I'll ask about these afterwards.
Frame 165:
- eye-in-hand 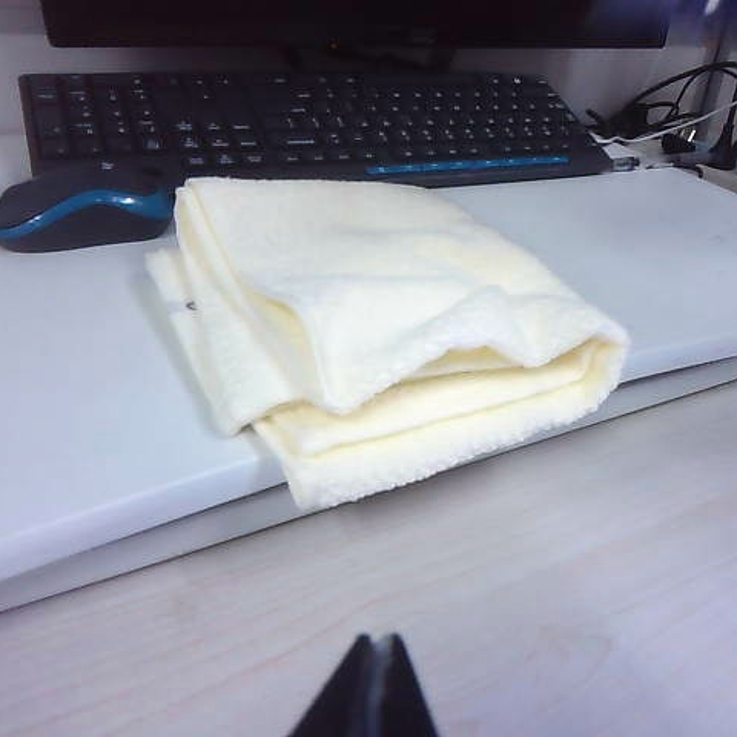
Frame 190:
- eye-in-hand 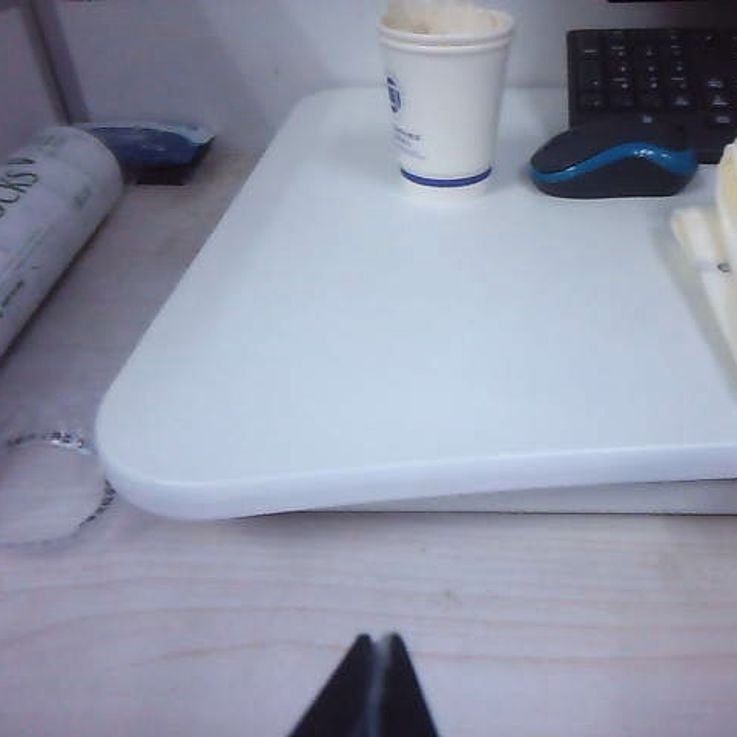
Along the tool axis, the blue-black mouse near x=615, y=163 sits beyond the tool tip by 335 mm.
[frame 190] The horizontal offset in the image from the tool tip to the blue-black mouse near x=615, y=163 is 98 mm to the right.
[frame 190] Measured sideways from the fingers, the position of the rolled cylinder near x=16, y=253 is 227 mm to the left.
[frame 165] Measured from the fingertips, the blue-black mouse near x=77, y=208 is 360 mm away.
